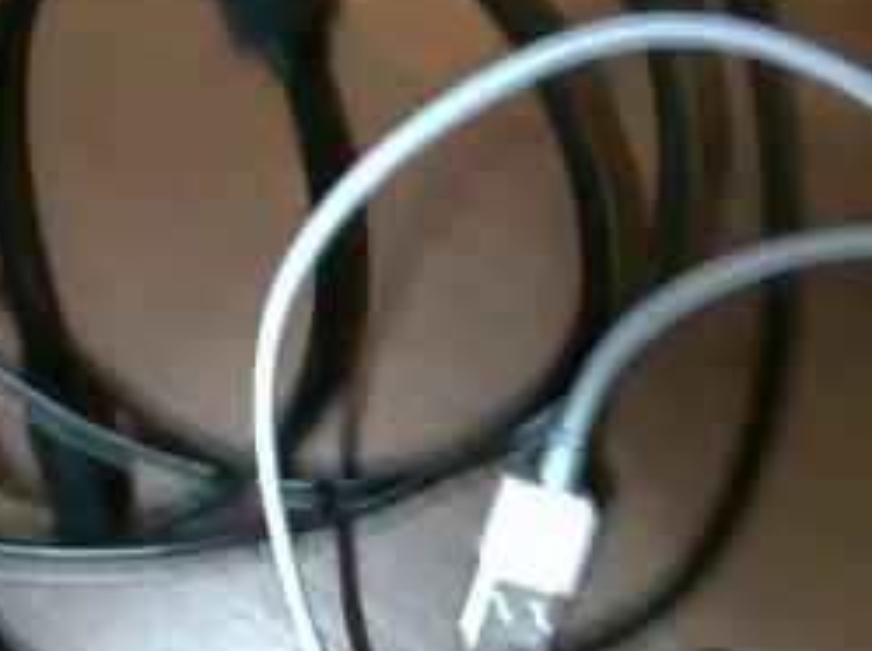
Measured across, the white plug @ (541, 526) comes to 1.4cm.
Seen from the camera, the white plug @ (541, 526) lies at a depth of 16.8cm.
